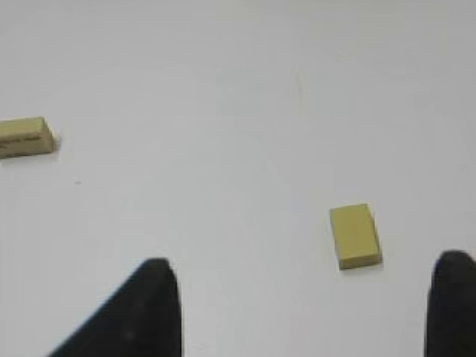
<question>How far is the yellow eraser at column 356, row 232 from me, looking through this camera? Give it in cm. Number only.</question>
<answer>37.3</answer>
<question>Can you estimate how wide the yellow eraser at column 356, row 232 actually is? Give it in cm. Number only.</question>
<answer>2.1</answer>
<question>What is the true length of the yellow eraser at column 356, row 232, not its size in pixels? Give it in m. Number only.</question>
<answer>0.033</answer>
